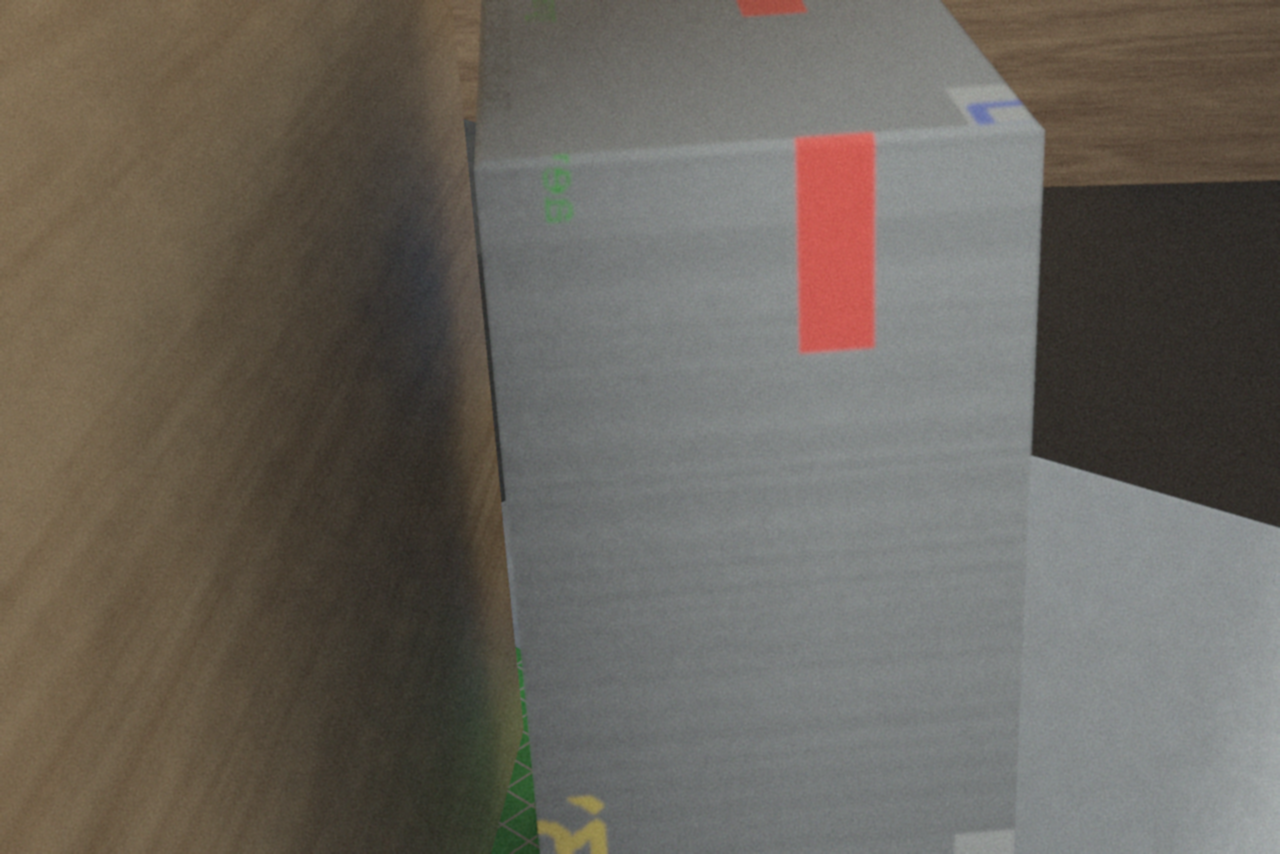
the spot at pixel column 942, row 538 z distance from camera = 22.0 cm
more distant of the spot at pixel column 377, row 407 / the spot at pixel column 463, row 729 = the spot at pixel column 463, row 729
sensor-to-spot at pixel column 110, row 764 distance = 20.8 cm
